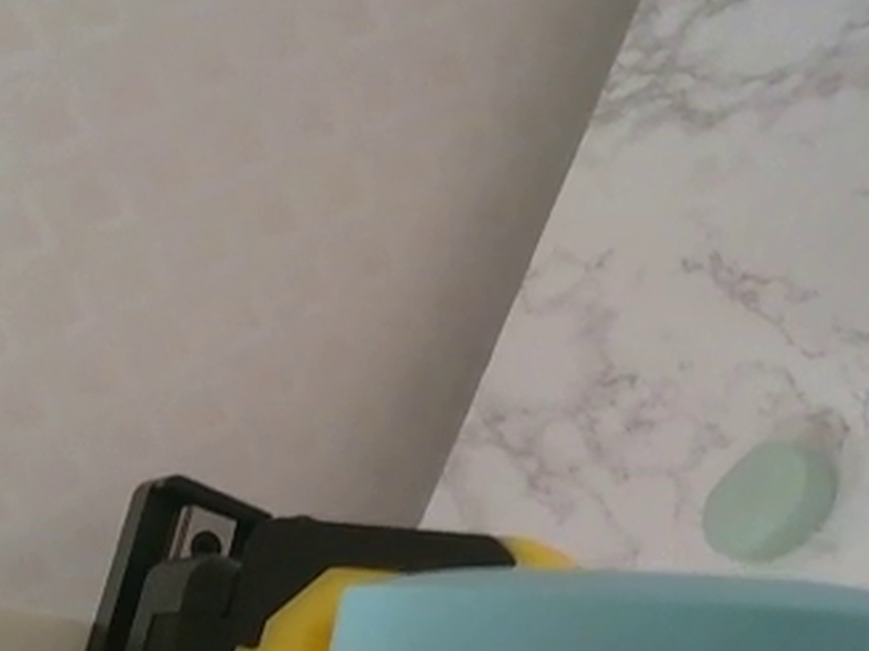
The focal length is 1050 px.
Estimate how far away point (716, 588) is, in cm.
7.2
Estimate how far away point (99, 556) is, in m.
0.689
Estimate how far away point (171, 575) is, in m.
0.152
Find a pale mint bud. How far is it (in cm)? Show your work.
Position in the image: (777, 500)
Endpoints: (704, 527), (839, 471)
Span in pixels = √((839 − 704)² + (527 − 471)²) = 146 px
Physical span ≈ 7.0 cm
Depth = focal length × physical span / span in pixels = 1050 × 7.0 / 146 = 50.3 cm
